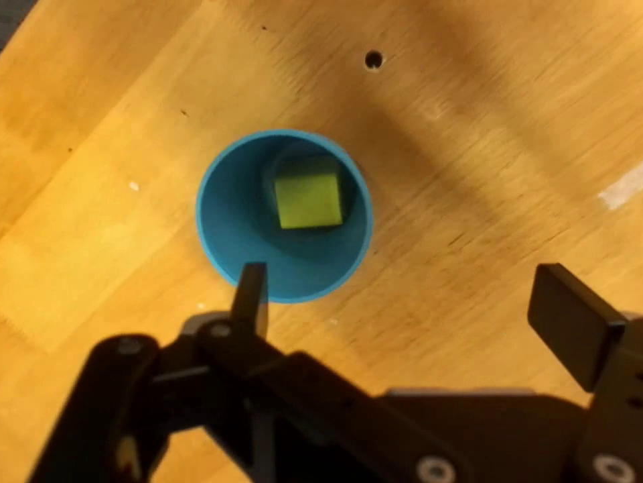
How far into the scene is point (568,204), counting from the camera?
26.7 centimeters.
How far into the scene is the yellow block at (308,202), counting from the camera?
26.0 centimeters.
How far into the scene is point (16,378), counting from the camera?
37.4 centimeters.
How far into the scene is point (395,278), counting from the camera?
29.5 centimeters.
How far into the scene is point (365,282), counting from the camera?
29.9 centimeters.
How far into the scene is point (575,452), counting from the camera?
7.3 centimeters.
